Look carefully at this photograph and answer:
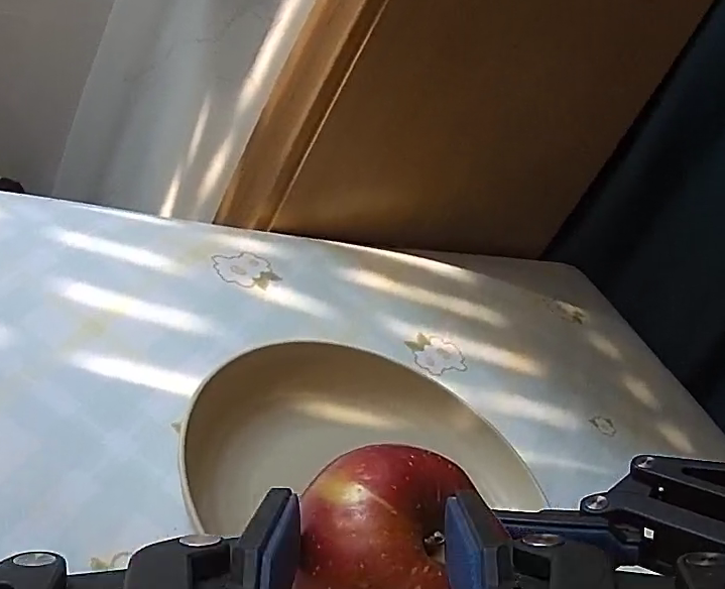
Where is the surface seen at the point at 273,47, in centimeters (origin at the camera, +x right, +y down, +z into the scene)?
(-7.1, -19.7, 57.8)

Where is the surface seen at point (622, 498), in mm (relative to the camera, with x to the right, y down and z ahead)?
(71, 55, 191)

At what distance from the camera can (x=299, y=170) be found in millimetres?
537

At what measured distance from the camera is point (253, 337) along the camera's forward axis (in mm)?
411

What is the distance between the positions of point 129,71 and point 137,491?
0.710m

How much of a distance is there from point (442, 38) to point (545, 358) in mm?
244

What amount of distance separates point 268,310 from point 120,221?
0.351 ft

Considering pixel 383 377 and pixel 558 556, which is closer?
pixel 558 556

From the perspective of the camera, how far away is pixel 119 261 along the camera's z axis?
1.340ft

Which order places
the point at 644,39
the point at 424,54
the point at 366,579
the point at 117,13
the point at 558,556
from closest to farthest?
the point at 558,556 < the point at 366,579 < the point at 424,54 < the point at 644,39 < the point at 117,13

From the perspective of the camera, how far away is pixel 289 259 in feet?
1.626

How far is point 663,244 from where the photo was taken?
70.7 cm

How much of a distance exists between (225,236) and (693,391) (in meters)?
0.483

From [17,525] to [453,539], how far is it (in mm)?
190

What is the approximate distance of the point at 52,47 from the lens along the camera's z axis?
96.0cm

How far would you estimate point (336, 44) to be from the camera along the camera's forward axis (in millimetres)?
491

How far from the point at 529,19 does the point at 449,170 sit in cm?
14.0

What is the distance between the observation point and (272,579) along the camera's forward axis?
4.27 inches

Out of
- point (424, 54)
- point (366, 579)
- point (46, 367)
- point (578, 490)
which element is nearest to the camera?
point (366, 579)

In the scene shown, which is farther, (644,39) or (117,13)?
(117,13)

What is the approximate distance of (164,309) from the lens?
0.395 m

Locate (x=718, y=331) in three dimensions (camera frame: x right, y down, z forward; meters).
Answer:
(0.343, 0.033, 0.670)

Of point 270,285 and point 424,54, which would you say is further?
point 424,54
